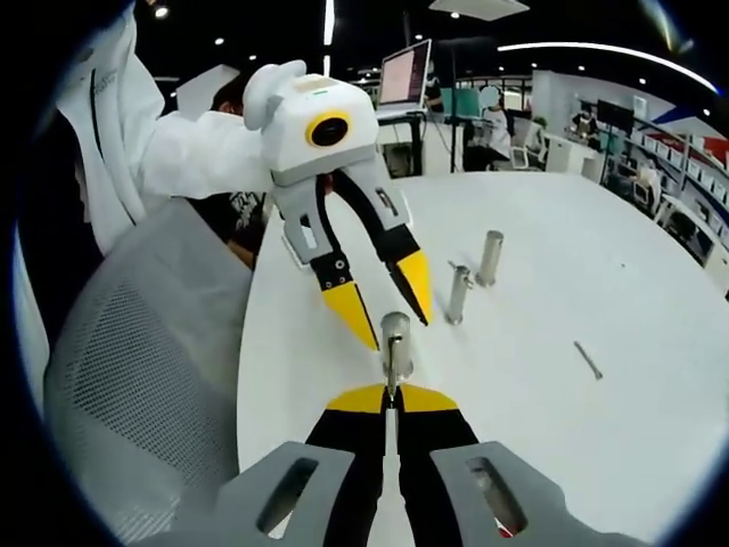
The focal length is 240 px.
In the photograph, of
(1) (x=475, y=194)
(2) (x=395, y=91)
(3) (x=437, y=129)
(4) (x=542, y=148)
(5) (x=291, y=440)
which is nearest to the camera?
(5) (x=291, y=440)

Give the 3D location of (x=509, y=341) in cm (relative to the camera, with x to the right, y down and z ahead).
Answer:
(12.6, 6.0, 20.4)

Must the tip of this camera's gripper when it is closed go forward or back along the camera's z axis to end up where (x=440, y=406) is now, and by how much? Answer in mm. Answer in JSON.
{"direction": "back", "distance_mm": 40}

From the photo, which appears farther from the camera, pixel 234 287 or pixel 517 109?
pixel 517 109

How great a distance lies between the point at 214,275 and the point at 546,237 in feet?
1.673

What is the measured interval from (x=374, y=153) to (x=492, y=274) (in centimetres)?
18.4

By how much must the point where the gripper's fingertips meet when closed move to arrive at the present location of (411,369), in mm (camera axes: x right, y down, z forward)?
(24, 16, 69)

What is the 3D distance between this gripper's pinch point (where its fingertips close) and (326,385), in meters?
0.086

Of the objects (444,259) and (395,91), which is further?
(395,91)

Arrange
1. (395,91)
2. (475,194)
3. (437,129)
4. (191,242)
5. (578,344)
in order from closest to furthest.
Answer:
(578,344) < (191,242) < (475,194) < (395,91) < (437,129)

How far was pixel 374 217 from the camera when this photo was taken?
166mm

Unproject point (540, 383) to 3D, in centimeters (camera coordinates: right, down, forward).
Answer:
(14.2, 9.2, 16.4)

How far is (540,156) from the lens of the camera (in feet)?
8.119

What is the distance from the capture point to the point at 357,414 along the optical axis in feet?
0.261

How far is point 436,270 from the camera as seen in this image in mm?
295

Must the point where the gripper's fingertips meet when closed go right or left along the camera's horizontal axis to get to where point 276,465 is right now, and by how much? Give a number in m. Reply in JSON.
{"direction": "left", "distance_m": 0.032}

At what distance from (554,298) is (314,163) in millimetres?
289

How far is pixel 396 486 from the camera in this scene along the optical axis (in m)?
0.121

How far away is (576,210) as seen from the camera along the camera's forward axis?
1.402ft

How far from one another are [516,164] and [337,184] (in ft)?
8.631

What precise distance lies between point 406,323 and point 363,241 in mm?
230

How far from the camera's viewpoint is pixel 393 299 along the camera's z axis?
0.264 meters

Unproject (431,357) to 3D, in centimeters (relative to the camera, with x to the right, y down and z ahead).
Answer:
(4.6, 7.0, 20.4)

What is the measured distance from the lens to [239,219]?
2.267ft

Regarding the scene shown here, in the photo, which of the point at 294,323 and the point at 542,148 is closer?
the point at 294,323

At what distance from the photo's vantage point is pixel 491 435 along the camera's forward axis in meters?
0.141

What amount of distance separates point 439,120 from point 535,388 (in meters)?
2.269
